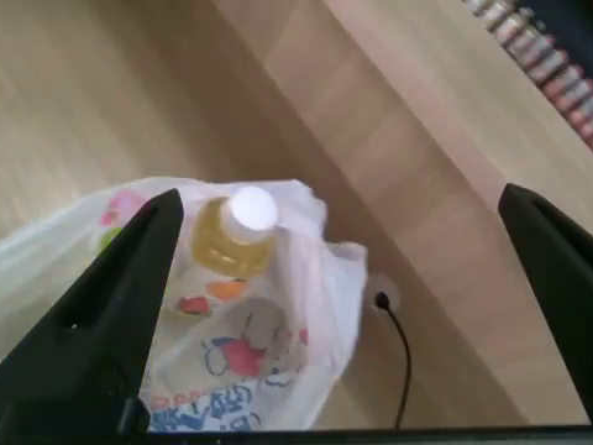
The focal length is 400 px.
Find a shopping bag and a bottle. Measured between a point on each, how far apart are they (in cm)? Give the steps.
Shopping bag: at (247, 364), depth ≈ 41.4 cm
Bottle: at (230, 251), depth ≈ 28.7 cm
Gap across the image ≈ 12.5 cm
Depth gap = 41.4 - 28.7 = 12.7 cm
Distance = √(gap across the image² + depth gap²) = √(12.5² + 12.7²) = 17.8 cm
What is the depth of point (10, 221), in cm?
37.5
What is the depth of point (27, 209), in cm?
38.6
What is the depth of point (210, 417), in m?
0.37
